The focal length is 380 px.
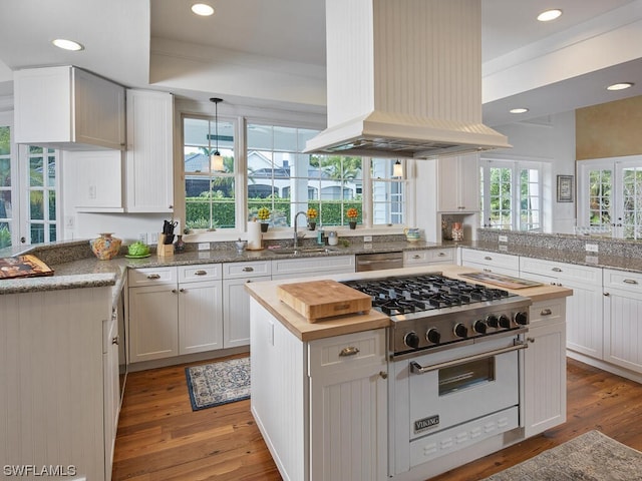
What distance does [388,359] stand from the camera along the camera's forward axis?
5.56ft

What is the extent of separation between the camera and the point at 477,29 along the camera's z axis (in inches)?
84.0

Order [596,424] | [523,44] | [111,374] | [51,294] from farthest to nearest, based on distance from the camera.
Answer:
1. [523,44]
2. [596,424]
3. [111,374]
4. [51,294]

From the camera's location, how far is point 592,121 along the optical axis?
264 inches

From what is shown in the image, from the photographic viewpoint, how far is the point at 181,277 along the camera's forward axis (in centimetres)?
327

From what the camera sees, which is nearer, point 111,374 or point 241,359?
point 111,374

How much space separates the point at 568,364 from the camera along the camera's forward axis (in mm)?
3332

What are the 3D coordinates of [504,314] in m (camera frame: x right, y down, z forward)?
(0.92, 0.37, 1.92)

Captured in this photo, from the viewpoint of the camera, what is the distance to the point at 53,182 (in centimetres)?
378

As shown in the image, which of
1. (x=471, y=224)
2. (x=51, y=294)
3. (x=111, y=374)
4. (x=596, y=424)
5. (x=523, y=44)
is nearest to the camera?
(x=51, y=294)

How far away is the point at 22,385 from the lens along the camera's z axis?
1611 millimetres

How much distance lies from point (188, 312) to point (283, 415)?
181 centimetres

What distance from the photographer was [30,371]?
162 centimetres

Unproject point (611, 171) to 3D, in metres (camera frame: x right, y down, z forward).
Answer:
(5.06, -1.20, 6.60)

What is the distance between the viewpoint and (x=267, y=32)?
3297 mm

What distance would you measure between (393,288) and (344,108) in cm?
105

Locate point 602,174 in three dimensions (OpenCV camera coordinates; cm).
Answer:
(500, -117, 674)

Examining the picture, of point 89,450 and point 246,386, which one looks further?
point 246,386

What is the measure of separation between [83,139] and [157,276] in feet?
4.06

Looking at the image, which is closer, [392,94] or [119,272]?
[392,94]

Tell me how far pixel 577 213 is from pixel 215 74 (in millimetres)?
6604

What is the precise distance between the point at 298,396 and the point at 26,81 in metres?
3.16

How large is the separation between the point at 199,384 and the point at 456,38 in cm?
296
